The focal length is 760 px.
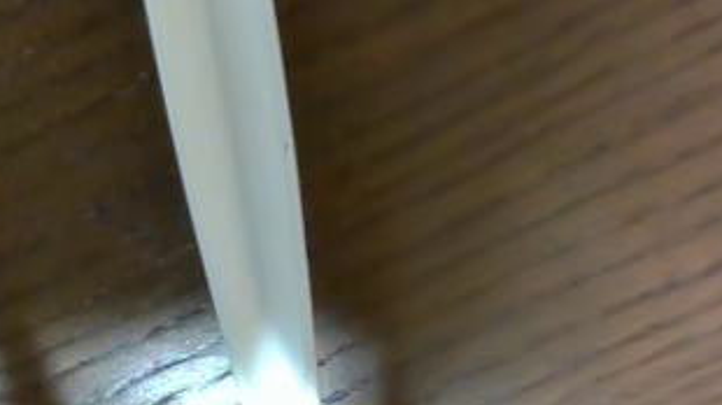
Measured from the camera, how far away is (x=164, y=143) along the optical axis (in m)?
0.074

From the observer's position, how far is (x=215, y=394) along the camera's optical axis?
86mm

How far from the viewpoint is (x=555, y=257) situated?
90 mm

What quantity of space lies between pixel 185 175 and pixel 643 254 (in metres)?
0.053

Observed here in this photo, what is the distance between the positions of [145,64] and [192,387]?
0.037 metres

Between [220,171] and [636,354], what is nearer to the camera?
[220,171]

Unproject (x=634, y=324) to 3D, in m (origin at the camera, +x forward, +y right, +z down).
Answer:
(0.096, 0.032, 0.015)

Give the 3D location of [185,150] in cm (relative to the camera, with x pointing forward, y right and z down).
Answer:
(7.3, -1.7, -0.5)

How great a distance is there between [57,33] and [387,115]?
3.4 cm

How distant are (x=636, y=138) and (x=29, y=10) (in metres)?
0.064

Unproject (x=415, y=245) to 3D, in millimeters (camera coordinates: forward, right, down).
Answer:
(85, 6, 5)

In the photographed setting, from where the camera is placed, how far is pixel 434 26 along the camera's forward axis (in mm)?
78

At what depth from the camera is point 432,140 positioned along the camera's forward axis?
82mm

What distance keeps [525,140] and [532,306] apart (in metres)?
0.020

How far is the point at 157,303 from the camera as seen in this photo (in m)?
0.080

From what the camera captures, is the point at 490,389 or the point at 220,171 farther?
the point at 490,389

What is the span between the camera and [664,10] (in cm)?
8.3

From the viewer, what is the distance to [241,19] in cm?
7.0

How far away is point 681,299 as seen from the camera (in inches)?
3.79
